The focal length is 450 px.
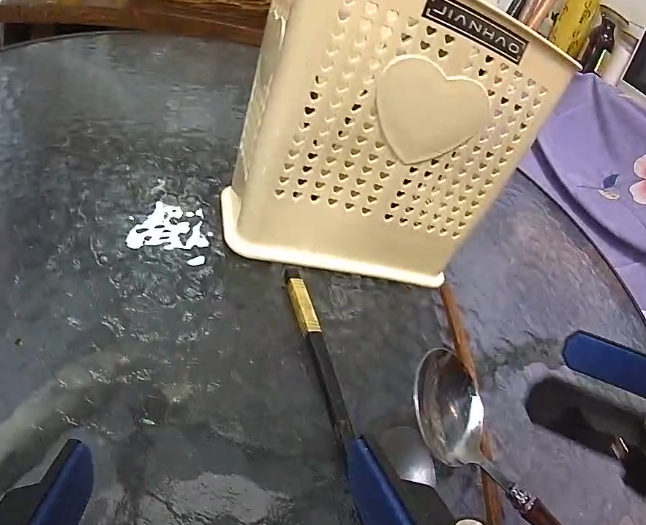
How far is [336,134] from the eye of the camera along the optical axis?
0.617 ft

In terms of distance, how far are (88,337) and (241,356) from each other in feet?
0.201

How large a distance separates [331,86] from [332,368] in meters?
0.115

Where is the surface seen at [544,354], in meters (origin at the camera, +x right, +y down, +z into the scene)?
(0.150, 0.054, 0.268)

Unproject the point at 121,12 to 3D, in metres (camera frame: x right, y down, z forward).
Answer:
(-0.321, -0.458, 0.649)

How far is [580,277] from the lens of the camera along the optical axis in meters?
0.404

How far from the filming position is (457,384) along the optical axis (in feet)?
0.565

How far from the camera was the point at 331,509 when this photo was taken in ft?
0.456

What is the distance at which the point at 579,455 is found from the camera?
210 mm

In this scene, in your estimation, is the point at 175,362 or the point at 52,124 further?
the point at 52,124

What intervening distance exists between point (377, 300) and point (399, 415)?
0.229 feet

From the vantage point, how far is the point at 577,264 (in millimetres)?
428

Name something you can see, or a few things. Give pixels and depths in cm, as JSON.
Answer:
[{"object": "cream utensil holder", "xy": [393, 125], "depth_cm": 18.7}, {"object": "brown chopstick", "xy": [459, 337], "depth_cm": 23.4}, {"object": "wooden side table", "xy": [79, 1], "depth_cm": 65.9}, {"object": "black chopstick", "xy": [317, 345], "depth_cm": 19.0}, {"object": "brown-handled metal spoon", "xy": [448, 411], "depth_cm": 16.6}]

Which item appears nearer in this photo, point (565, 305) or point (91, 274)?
point (91, 274)

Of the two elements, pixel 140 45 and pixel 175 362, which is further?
pixel 140 45

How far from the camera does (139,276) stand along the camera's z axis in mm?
188

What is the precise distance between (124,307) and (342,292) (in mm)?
109

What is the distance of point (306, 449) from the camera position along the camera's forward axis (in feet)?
0.505
